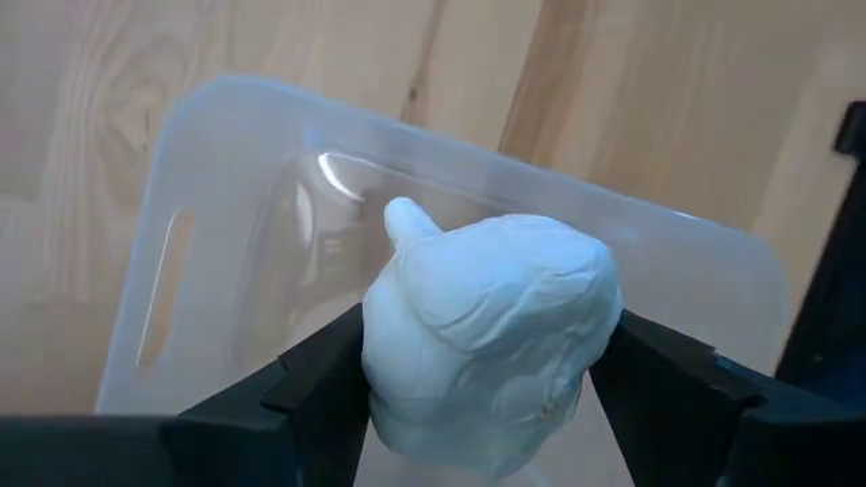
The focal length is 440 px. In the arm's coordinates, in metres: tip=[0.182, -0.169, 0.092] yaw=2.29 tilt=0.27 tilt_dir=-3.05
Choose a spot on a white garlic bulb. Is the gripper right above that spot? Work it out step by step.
White garlic bulb: at (489, 337)
Going straight down, the gripper lands at: (477, 324)
Error right in the image ≈ -0.006 m, after correcting for the viewing angle (in raw pixels, the point is right of the landing spot)
Error up in the image ≈ 0.009 m, after correcting for the viewing angle (in raw pixels, the point is below the landing spot)
Image right, in the arm's axes = (cos(yaw), sin(yaw)) = (cos(2.29), sin(2.29)) = (-0.659, 0.752)
Image up, in the arm's axes = (-sin(yaw), cos(yaw)) = (-0.752, -0.659)
Move = error right × image right + error up × image up = -0.006 × (-0.659, 0.752) + 0.009 × (-0.752, -0.659) = (-0.003, -0.010) m
New position = tip + move = (0.182, -0.169) + (-0.003, -0.010) = (0.179, -0.179) m
Length of the move = √((-0.003)² + (-0.010)²) = 0.010 m
Lined up (within 0.02 m)? 0.010 < 0.02, so yes
